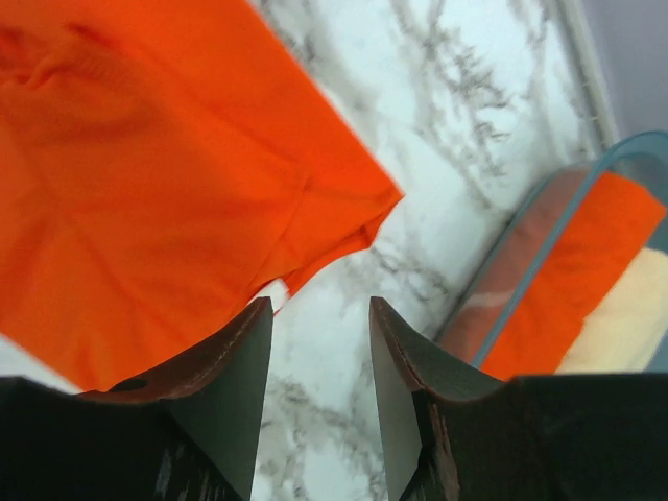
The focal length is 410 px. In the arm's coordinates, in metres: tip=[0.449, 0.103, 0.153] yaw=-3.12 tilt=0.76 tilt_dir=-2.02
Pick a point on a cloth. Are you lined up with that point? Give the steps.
Cloth: at (182, 172)
Where the gripper would land if it went straight down: (250, 247)
Offset right in the picture: about -0.037 m
Offset up in the picture: about 0.048 m
Picture right, in the arm's axes = (cos(yaw), sin(yaw)) = (cos(-3.12), sin(-3.12)) = (-1.000, -0.022)
Picture up, in the arm's axes = (-sin(yaw), cos(yaw)) = (0.022, -1.000)
Move = offset right * picture right + offset up * picture up = -0.037 * (-1.000, -0.022) + 0.048 * (0.022, -1.000) = (0.038, -0.047) m
New position = tip + move = (0.449, 0.103) + (0.038, -0.047) = (0.487, 0.056) m
Length of the move = sqrt(0.038^2 + (-0.047)^2) = 0.060 m
Lined up (within 0.02 m)? 0.060 >= 0.02, so no
